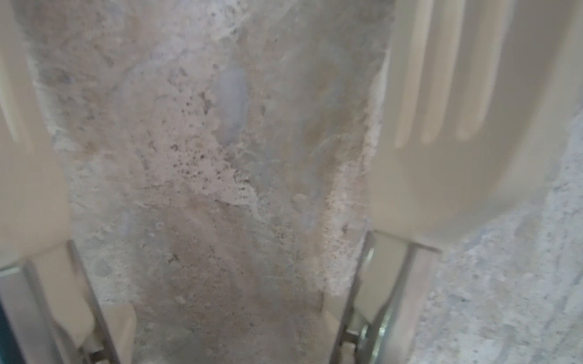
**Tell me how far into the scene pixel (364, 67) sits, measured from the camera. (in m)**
About 0.101 m from the camera.

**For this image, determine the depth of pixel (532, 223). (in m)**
It's 0.124 m away.

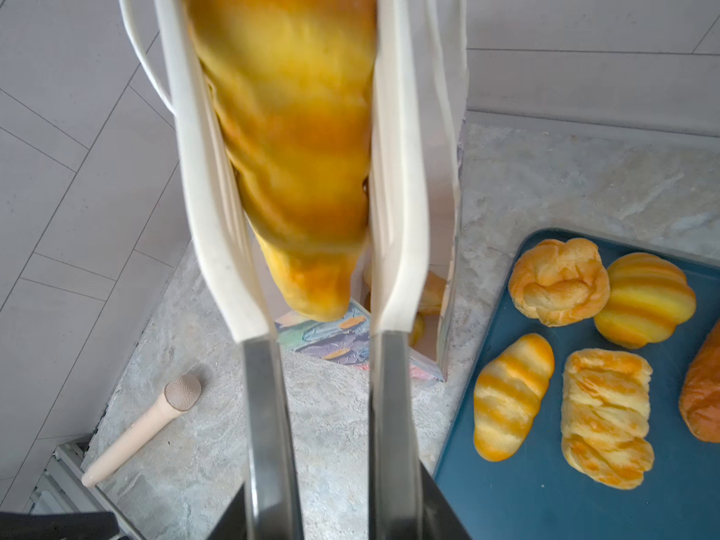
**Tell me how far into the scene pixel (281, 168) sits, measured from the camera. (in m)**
About 0.082 m from the camera.

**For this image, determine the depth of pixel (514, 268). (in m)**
It's 0.362 m away.

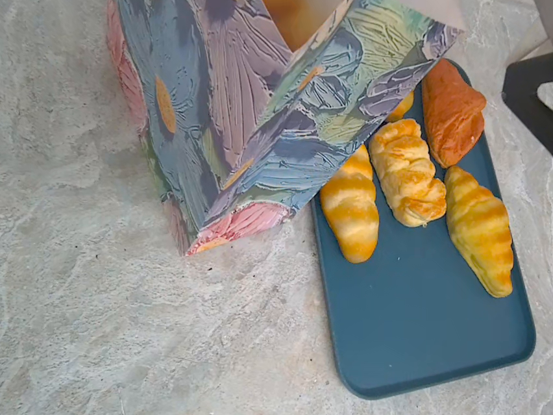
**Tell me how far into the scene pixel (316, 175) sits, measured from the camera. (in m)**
About 0.336 m from the camera.

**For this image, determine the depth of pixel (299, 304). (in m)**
It's 0.419 m away.

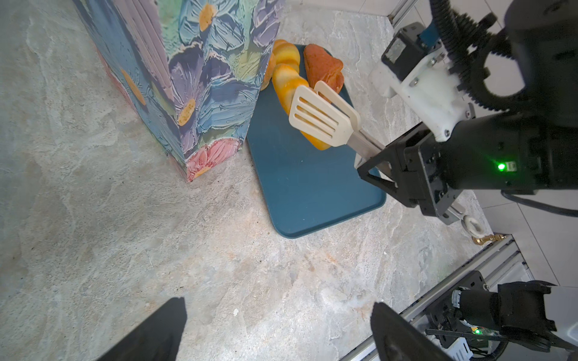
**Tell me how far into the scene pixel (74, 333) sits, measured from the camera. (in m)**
About 0.232 m from the camera.

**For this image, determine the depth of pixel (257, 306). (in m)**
It's 0.305 m away.

